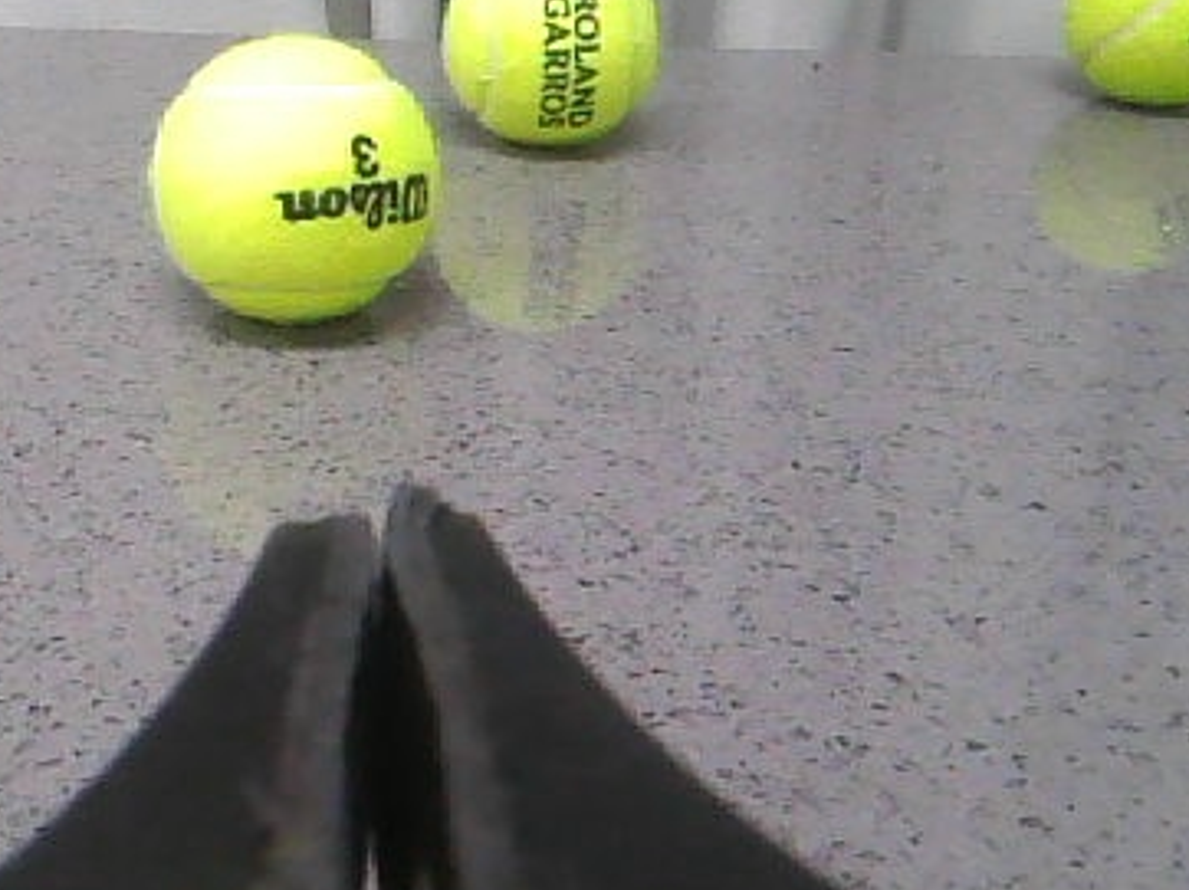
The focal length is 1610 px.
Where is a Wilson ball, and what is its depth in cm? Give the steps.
Position in the image: (293, 178)
Opposite edges: (149, 178), (441, 178)
Apparent size = 441 - 149 = 292 px
Real size ~ 6.7 cm
Distance from the camera = focal length * real size / apparent size = 1610 * 6.7 / 292 = 36.9 cm
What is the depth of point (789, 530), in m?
0.30
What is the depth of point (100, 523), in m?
0.30
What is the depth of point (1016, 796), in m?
0.24
